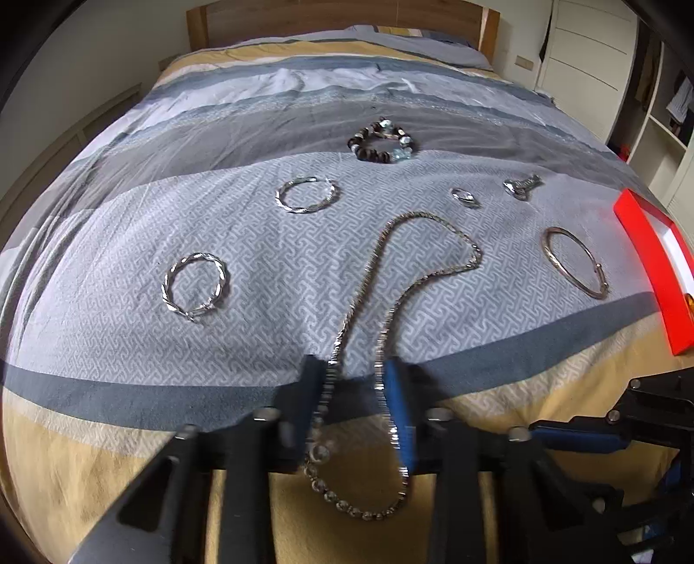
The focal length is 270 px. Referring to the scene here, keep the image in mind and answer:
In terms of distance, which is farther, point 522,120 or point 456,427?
point 522,120

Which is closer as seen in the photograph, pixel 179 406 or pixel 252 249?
pixel 179 406

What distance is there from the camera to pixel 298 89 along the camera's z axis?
0.349 metres

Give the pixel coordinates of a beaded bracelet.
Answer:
(382, 143)

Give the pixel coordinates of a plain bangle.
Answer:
[574,262]

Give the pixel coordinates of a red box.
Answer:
[651,256]

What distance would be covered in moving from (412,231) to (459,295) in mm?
47

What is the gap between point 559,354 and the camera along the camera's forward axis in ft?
0.355

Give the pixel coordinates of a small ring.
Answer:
(464,196)

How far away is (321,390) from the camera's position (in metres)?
0.094

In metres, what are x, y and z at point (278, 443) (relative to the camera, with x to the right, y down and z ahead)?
(-0.022, 0.044, 0.069)

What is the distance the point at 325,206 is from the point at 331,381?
107 mm

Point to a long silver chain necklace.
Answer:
(382, 269)

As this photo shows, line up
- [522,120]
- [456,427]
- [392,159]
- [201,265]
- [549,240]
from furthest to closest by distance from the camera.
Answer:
[522,120] → [392,159] → [549,240] → [201,265] → [456,427]

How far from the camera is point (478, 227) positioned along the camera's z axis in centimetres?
15.8

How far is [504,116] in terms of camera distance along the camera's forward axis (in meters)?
0.363

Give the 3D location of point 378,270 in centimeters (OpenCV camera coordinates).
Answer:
(1.3, -1.3, 13.4)

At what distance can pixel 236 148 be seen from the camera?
0.211 meters

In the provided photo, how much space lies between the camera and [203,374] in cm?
10.0

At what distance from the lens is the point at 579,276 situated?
141mm

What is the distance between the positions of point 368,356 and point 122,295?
0.149 m

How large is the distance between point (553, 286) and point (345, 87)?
16.79 inches

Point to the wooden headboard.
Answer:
(338, 17)
